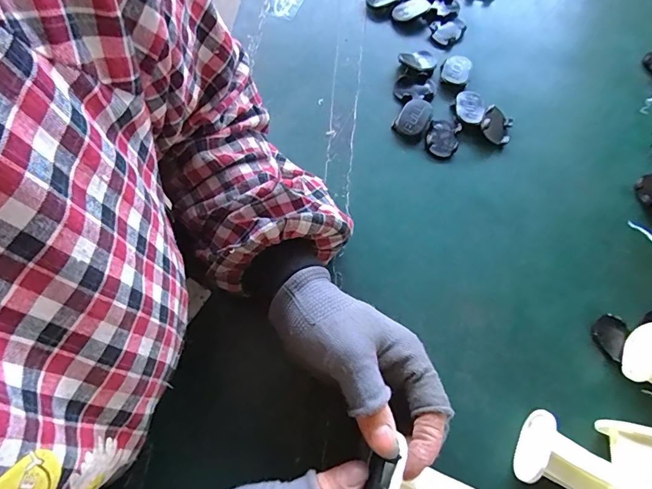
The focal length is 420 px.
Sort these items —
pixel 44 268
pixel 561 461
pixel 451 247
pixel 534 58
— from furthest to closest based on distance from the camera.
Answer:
1. pixel 534 58
2. pixel 451 247
3. pixel 561 461
4. pixel 44 268

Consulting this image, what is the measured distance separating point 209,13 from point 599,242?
0.370 metres

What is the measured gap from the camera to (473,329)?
340 mm

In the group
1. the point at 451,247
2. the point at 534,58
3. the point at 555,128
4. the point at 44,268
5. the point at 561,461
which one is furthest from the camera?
the point at 534,58

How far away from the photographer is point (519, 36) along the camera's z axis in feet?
1.610

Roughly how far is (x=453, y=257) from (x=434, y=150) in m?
0.108

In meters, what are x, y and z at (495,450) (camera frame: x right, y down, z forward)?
(0.123, 0.149, 0.300)

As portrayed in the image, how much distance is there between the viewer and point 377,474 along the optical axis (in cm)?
23.4

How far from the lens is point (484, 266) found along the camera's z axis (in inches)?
14.33

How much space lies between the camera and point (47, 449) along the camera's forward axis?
0.167 metres

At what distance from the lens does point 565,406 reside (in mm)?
316

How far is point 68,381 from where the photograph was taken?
7.28 inches

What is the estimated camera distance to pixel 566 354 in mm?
334

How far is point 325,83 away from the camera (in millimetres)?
435

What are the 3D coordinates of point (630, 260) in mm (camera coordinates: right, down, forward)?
(271, 14, 365)

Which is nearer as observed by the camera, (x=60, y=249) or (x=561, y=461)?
(x=60, y=249)

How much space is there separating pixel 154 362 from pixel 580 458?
0.285m

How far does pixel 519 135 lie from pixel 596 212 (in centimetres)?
10.5

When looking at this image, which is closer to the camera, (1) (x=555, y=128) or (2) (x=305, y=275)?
(2) (x=305, y=275)

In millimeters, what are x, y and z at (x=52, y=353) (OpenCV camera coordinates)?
(-113, 45, 176)

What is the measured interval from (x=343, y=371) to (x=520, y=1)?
505 millimetres

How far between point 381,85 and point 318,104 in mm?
74

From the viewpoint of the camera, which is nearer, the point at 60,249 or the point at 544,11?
the point at 60,249
